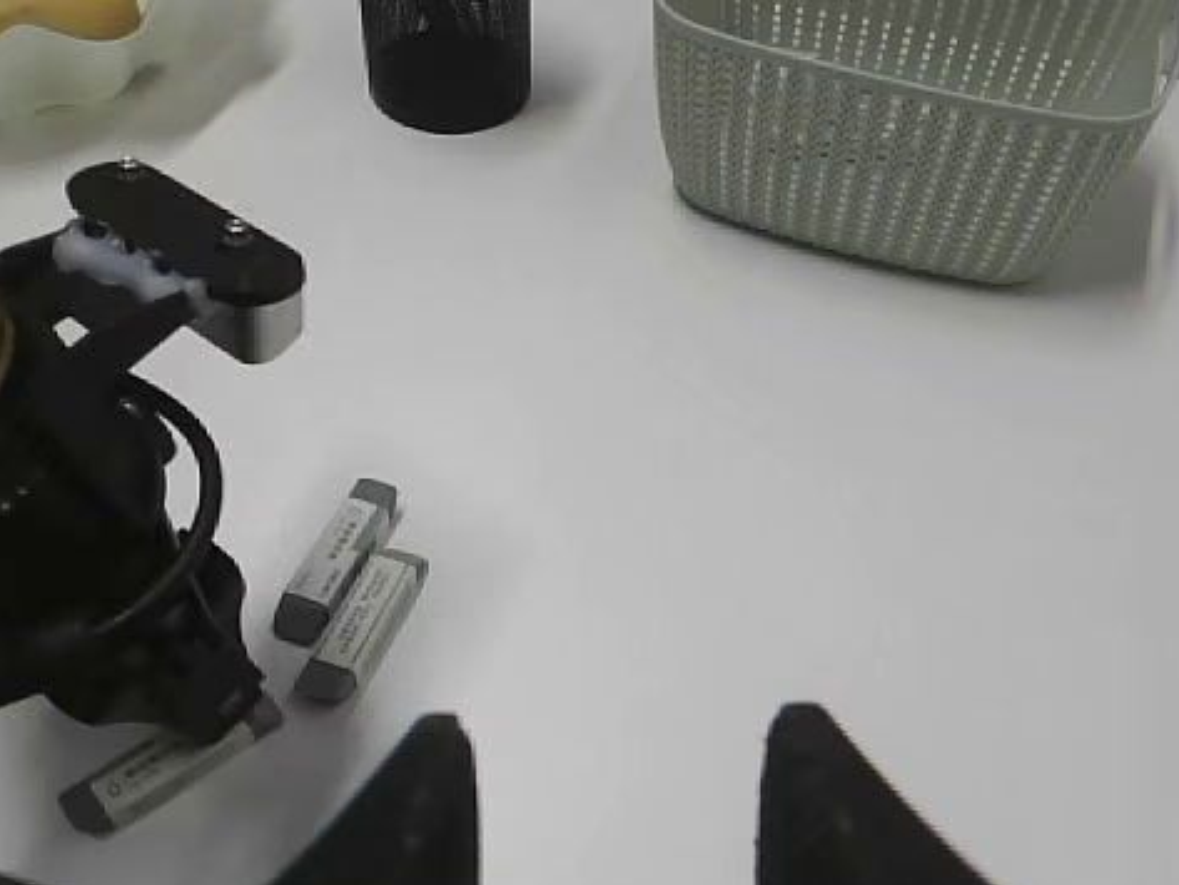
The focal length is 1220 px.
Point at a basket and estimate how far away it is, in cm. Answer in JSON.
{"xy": [918, 135], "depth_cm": 44.0}
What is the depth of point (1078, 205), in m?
0.45
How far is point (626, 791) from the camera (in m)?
0.35
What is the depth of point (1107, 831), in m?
0.35
